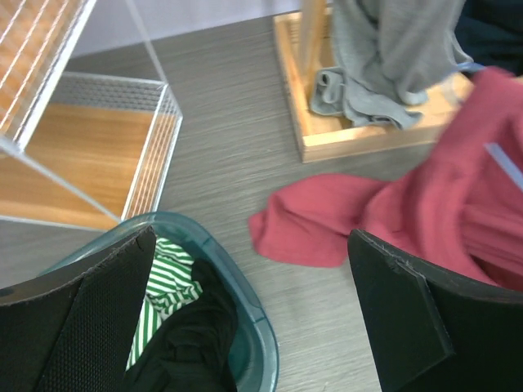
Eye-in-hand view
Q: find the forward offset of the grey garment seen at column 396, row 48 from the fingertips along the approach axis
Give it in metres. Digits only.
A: 0.273
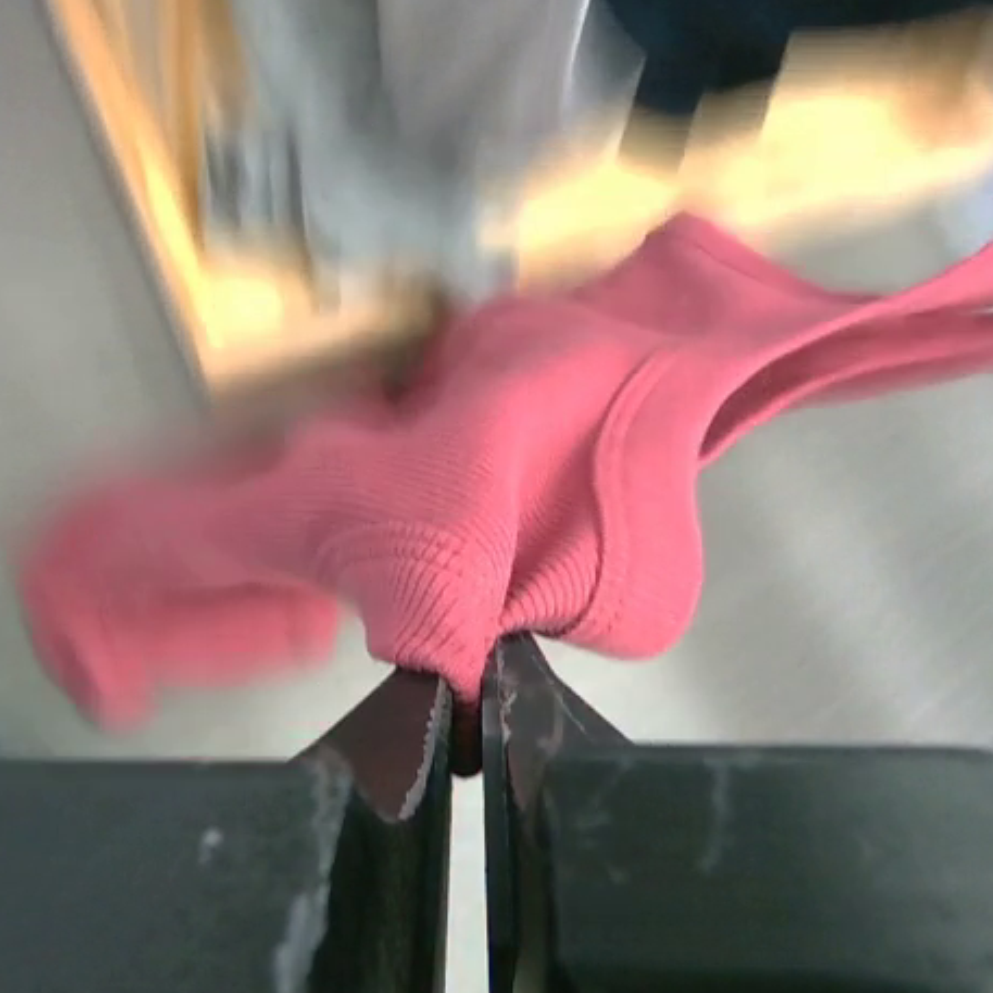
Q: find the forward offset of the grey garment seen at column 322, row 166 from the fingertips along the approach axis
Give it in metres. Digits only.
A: 0.293
